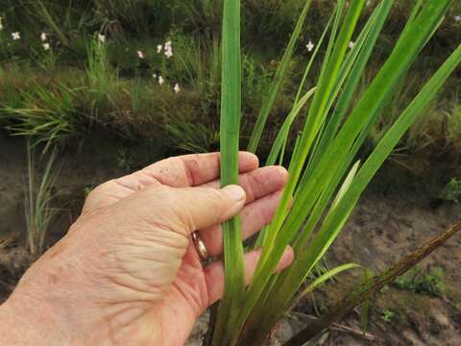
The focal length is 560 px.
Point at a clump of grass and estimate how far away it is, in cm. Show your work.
Pixel: (38, 201)
Endpoints: (29, 143), (36, 254)
Size in pixels = sqrt((36 - 29)^2 + (254 - 143)^2) = 111 px
Actual size: about 25.0 cm
Distance = focal length * actual size / size in pixels = 560 * 25.0 / 111 = 126.1 cm
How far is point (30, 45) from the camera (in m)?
1.72
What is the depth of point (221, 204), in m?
0.81
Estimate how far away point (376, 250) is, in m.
1.24
